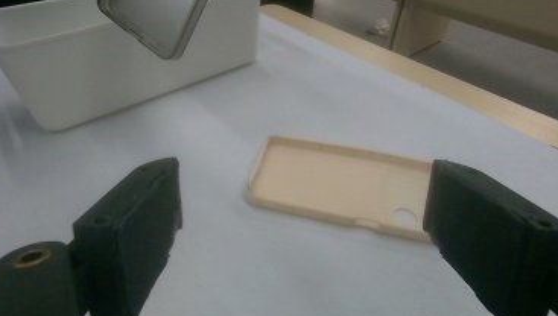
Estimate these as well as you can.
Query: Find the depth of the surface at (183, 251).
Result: 0.234 metres.
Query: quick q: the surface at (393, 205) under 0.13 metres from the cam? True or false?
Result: False.
